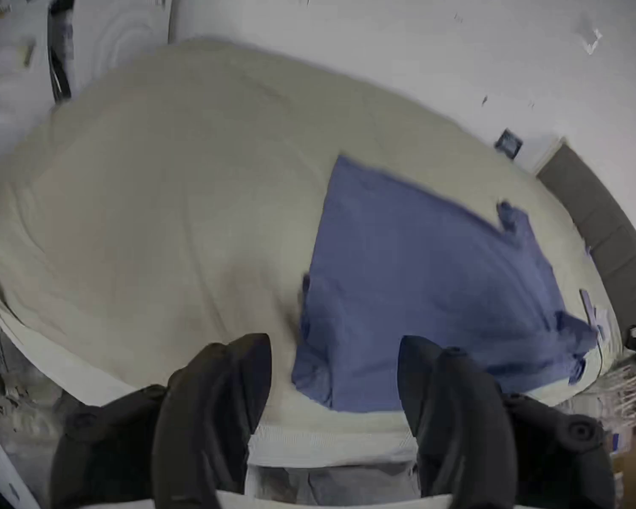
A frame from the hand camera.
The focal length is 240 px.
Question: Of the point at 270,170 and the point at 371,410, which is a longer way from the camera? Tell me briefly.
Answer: The point at 270,170 is the farther one.

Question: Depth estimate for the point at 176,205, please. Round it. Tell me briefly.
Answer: I'd estimate 26cm.

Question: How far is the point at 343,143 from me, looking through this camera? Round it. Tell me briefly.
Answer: Looks like 44cm.

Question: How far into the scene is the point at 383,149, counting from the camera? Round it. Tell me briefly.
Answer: The depth is 47cm.

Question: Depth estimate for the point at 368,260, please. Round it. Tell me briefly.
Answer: Approximately 30cm.

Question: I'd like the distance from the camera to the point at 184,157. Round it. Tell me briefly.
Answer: Somewhere near 30cm.

